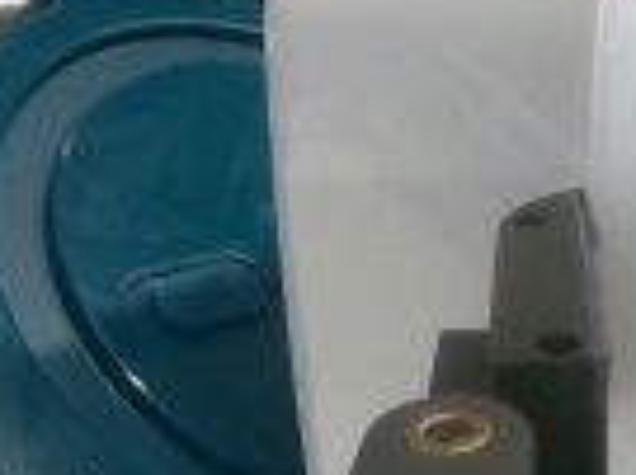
the lid at pixel (82, 308) depth estimate: 18.1 centimetres.
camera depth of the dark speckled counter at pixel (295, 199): Can't see any dark speckled counter.
